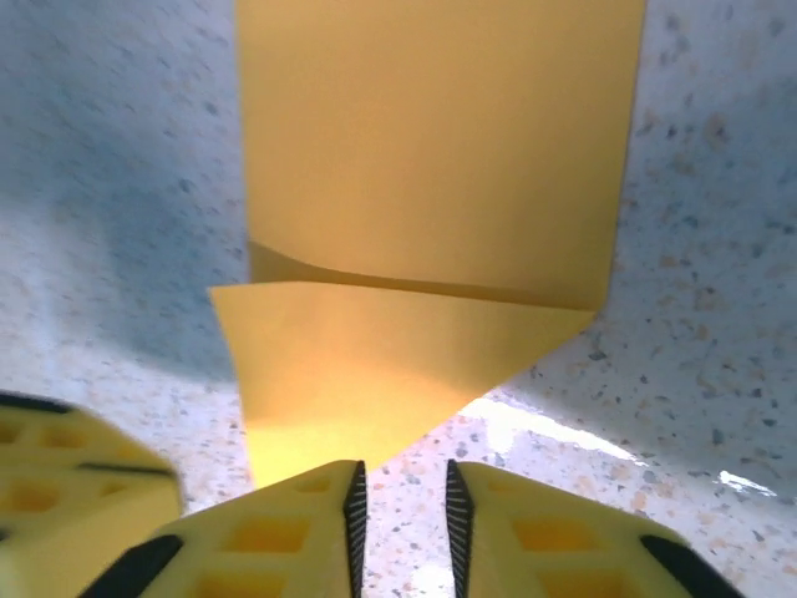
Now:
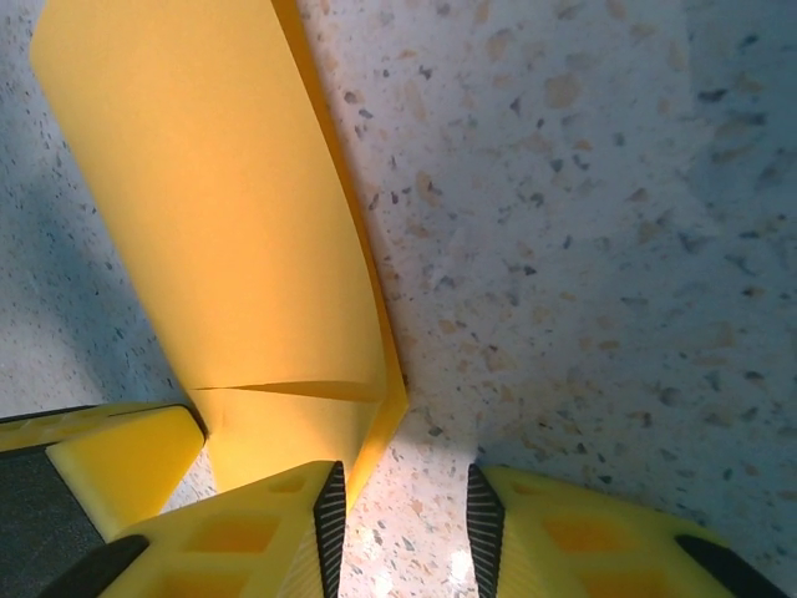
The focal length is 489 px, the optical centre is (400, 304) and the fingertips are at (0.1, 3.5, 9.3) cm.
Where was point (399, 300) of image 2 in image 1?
[623, 227]
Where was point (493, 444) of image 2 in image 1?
[661, 377]
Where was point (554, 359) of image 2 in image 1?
[771, 311]
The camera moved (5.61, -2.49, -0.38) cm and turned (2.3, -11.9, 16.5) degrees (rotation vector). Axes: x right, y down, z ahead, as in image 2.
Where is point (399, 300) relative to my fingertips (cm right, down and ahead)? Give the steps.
In image 1: (623, 227)
Lens distortion: small
Corrected for the turn = (623, 227) rotated by (-2.3, 11.9, -16.5) degrees = (723, 156)
Disparity in x = 723 - 399 = 324 px
Pixels from centre = 723 - 400 = 323 px
Depth = (focal length * move right - pixels from centre * move ahead) / disparity = (489 * 5.61 - 323 * (-0.38)) / 324 = (2743.29 - (-122.74)) / 324 = 2866.03 / 324 = 8.8 cm
Right of the camera = (x - centre x) * depth / focal length = (399 - 400) * 8.8 / 489 = 0.0 cm
Down from the camera = (y - centre y) * depth / focal length = (300 - 304) * 8.8 / 489 = -0.1 cm
From the fingertips = (right, down, depth) - fingertips = (0.0, -0.1, 8.8) - (0.1, 3.5, 9.3) = (-0.1, -3.6, -0.5) cm
Between the fingers? no
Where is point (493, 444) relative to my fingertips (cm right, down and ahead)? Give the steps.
In image 1: (661, 377)
Lens distortion: small
Corrected for the turn = (661, 377) rotated by (-2.3, 11.9, -16.5) degrees = (826, 304)
Disparity in x = 826 - 493 = 333 px
Pixels from centre = 826 - 400 = 426 px
Depth = (focal length * move right - pixels from centre * move ahead) / disparity = (489 * 5.61 - 426 * (-0.38)) / 333 = (2743.29 - (-161.88)) / 333 = 2905.17 / 333 = 8.7 cm
Right of the camera = (x - centre x) * depth / focal length = (493 - 400) * 8.7 / 489 = 1.7 cm
Down from the camera = (y - centre y) * depth / focal length = (444 - 304) * 8.7 / 489 = 2.5 cm
From the fingertips = (right, down, depth) - fingertips = (1.7, 2.5, 8.7) - (0.1, 3.5, 9.3) = (1.6, -1.0, -0.6) cm
Between the fingers? maybe
